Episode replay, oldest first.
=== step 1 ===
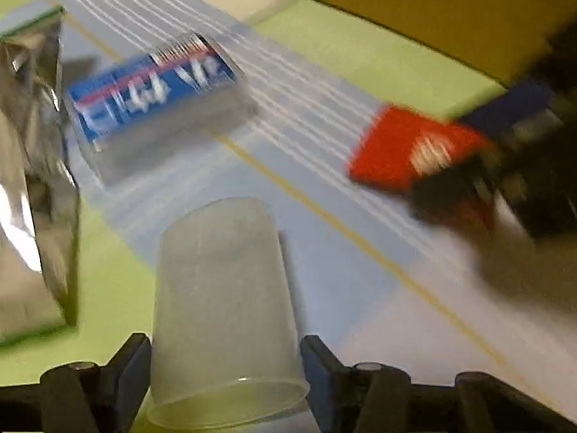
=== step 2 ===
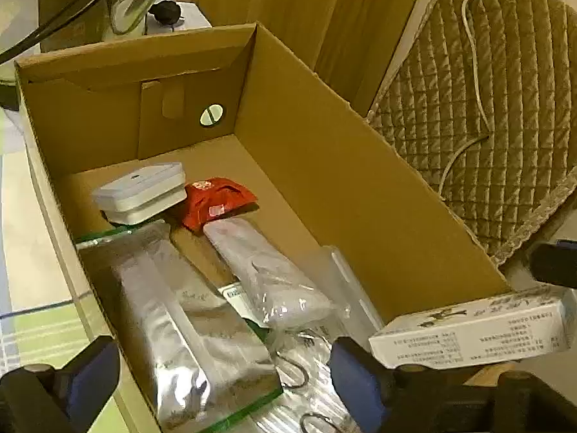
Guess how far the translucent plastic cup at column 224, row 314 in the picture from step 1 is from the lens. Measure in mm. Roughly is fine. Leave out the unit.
144
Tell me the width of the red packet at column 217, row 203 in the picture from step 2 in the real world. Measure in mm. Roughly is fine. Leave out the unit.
36
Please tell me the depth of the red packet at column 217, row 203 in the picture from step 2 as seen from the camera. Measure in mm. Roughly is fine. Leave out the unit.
398
